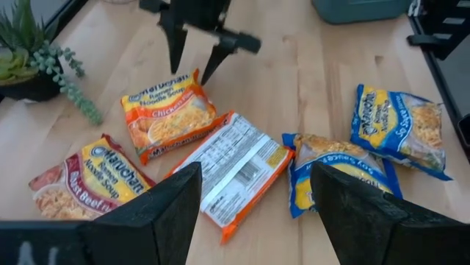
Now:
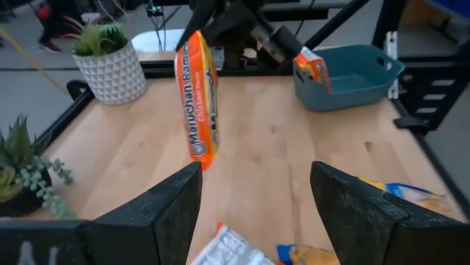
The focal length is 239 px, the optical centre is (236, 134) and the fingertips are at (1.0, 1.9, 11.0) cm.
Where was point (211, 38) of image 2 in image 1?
out of view
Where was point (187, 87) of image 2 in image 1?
out of view
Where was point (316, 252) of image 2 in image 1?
[317, 138]
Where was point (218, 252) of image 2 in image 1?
[230, 134]
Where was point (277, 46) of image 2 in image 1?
out of view
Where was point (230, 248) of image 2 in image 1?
[240, 131]
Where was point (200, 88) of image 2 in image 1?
out of view
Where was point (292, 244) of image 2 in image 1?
[297, 133]
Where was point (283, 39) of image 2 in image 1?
out of view
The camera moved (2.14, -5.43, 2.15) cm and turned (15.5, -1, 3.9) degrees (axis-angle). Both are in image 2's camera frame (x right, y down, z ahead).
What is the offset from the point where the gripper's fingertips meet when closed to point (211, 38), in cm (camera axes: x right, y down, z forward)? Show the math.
In image 1: out of view, so can't triangulate
Depth by eye ≈ 23.3 cm
Right of the camera = (x - centre x) * depth / focal length = (211 - 236) * 23.3 / 239 = -2.4 cm
Down from the camera = (y - centre y) * depth / focal length = (38 - 134) * 23.3 / 239 = -9.4 cm
From the fingertips = (right, down, depth) - fingertips = (-2.4, -9.4, 23.3) - (1.0, 1.9, 11.0) = (-3.4, -11.3, 12.3) cm
Would closing now pinch that exact spot? no
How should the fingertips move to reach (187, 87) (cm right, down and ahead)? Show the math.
In image 1: out of view, so can't triangulate
Depth by eye ≈ 21.5 cm
Right of the camera = (x - centre x) * depth / focal length = (187 - 236) * 21.5 / 239 = -4.4 cm
Down from the camera = (y - centre y) * depth / focal length = (87 - 134) * 21.5 / 239 = -4.2 cm
From the fingertips = (right, down, depth) - fingertips = (-4.4, -4.2, 21.5) - (1.0, 1.9, 11.0) = (-5.4, -6.1, 10.5) cm
Would closing now pinch that exact spot? no
